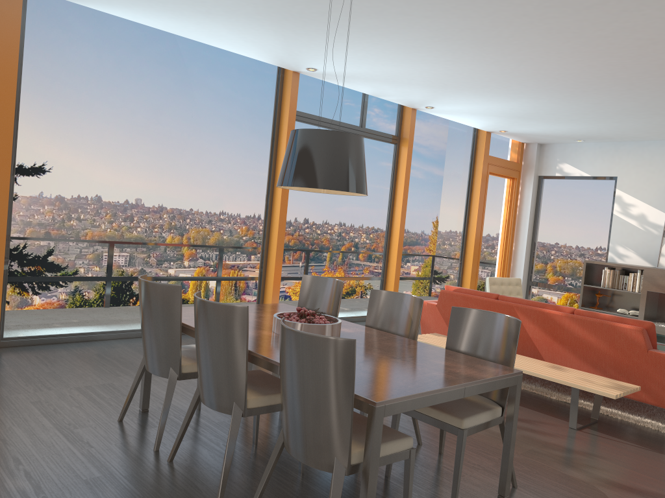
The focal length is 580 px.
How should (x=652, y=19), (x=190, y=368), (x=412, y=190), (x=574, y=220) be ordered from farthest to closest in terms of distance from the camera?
(x=574, y=220) > (x=412, y=190) > (x=652, y=19) > (x=190, y=368)

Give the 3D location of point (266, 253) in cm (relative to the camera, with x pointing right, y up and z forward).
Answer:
(-81, -11, 706)

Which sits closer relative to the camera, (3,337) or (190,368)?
(190,368)

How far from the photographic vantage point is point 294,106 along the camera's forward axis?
22.7 feet

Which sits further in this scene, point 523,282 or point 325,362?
point 523,282

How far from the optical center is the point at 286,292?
7.38m

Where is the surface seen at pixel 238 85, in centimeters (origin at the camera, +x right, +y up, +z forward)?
(-108, 181, 660)

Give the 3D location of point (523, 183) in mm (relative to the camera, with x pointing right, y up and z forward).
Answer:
(3503, 1107, 10584)

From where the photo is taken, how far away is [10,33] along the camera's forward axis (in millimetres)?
4853

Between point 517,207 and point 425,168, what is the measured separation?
267 centimetres

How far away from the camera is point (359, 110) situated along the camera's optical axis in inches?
312

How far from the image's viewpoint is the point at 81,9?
539 cm

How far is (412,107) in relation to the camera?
8.35 metres

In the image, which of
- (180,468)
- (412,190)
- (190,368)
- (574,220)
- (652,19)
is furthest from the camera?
(574,220)

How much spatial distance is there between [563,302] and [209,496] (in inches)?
341

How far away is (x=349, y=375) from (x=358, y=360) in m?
0.70

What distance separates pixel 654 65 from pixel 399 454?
4.67 metres

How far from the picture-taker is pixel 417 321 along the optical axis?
150 inches

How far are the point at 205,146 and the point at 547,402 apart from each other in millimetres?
4342

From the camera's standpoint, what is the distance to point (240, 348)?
114 inches

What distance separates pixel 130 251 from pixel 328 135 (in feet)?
11.2

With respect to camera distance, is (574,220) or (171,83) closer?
(171,83)

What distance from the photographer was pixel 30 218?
5.27 meters
